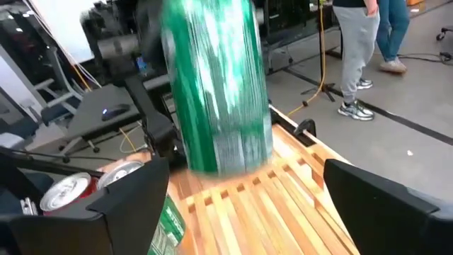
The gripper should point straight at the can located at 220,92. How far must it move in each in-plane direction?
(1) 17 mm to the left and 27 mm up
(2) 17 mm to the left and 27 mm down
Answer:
1
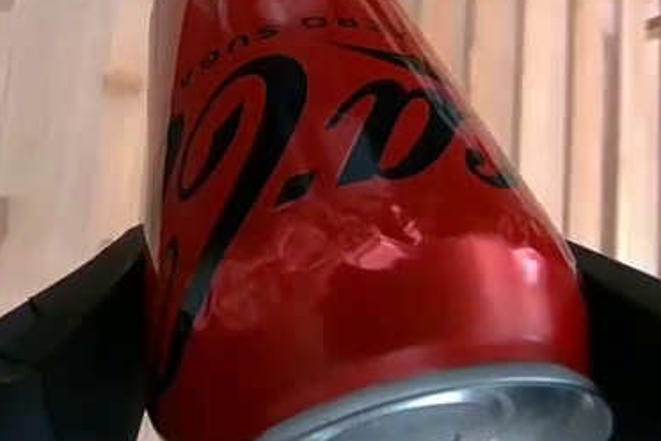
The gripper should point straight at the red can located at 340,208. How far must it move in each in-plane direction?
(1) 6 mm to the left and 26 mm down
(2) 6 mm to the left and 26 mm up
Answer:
2
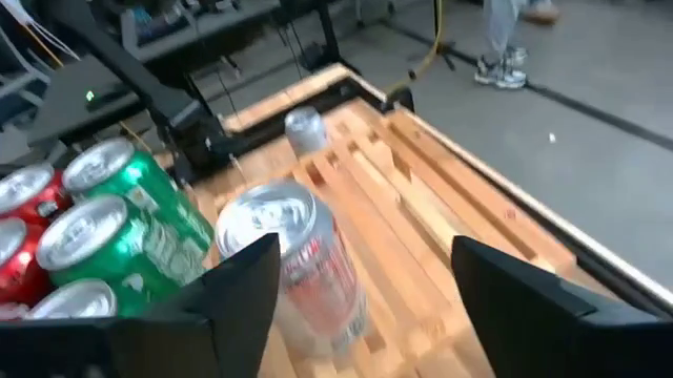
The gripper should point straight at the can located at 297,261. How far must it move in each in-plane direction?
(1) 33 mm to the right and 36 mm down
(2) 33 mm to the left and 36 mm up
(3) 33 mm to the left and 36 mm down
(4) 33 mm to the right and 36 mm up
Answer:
3
